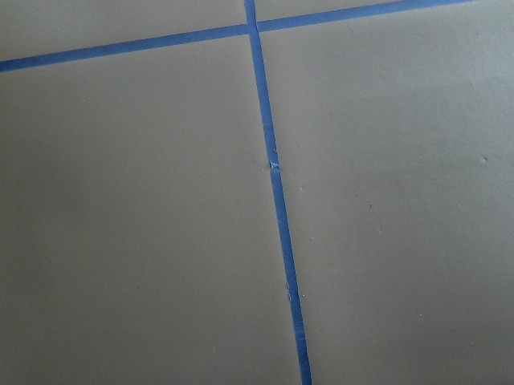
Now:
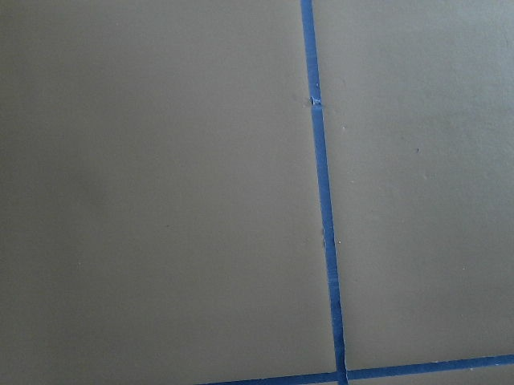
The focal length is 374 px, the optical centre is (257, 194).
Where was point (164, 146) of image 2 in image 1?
[132, 212]
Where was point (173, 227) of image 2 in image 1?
[143, 289]
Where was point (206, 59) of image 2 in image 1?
[169, 130]
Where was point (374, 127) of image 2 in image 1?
[329, 186]
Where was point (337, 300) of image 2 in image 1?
[304, 351]
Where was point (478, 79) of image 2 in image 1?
[421, 139]
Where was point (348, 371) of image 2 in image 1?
out of view
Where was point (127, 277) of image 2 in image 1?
[101, 339]
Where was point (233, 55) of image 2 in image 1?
[195, 126]
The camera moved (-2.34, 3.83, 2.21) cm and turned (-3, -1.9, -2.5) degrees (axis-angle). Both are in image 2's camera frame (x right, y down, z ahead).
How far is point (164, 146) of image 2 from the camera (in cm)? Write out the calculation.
In image 1: (132, 212)
Lens distortion: small
Corrected for the turn = (132, 212) rotated by (3, 1.9, 2.5) degrees = (145, 187)
Disparity in y = 187 - 146 = 41 px
Pixels from centre = 187 - 194 = -7 px
Depth = (focal length * move down - pixels from centre * move ahead) / disparity = (374 * 3.83 - (-7) * 2.21) / 41 = (1432.42 - (-15.47)) / 41 = 1447.89 / 41 = 35.3 cm
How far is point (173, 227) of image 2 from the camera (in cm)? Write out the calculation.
In image 1: (143, 289)
Lens distortion: small
Corrected for the turn = (143, 289) rotated by (3, 1.9, 2.5) degrees = (154, 263)
Disparity in y = 263 - 227 = 36 px
Pixels from centre = 263 - 194 = 69 px
Depth = (focal length * move down - pixels from centre * move ahead) / disparity = (374 * 3.83 - 69 * 2.21) / 36 = (1432.42 - 152.49) / 36 = 1279.93 / 36 = 35.6 cm
